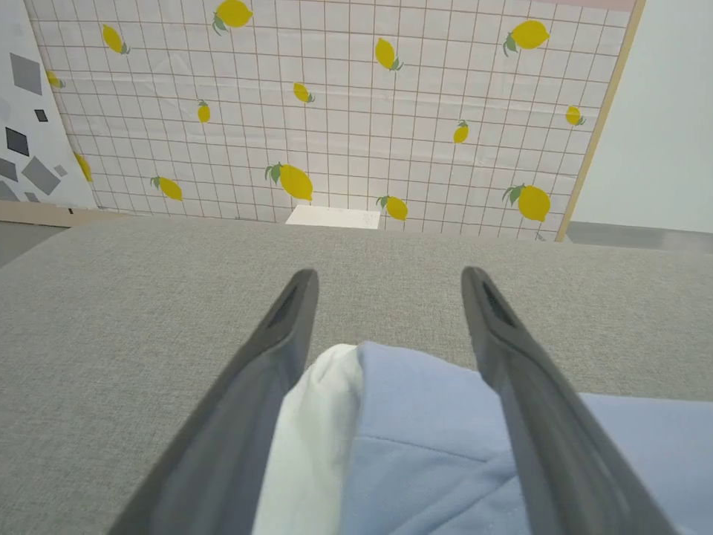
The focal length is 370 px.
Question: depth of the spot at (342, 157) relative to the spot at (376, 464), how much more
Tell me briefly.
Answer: 0.677 m, approximately.

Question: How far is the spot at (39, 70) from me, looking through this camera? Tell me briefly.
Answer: Depth: 0.818 m.

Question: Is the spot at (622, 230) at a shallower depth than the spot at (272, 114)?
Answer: no

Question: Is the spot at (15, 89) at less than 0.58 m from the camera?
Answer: no

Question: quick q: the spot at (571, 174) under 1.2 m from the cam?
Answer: yes

